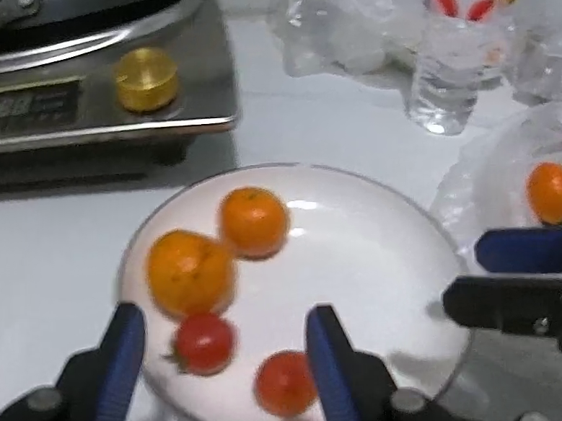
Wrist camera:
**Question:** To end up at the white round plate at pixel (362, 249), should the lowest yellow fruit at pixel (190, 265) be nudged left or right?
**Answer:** Right.

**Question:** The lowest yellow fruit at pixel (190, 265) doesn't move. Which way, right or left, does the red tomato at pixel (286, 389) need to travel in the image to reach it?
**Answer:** Left.

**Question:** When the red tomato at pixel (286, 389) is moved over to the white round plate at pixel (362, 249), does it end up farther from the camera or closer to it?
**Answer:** Farther.

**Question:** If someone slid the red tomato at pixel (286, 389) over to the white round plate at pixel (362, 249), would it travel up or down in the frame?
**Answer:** Up.

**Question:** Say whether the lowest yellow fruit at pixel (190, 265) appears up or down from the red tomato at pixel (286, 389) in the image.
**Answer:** Up.

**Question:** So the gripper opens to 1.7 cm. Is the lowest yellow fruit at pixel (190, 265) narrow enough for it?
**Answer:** No.

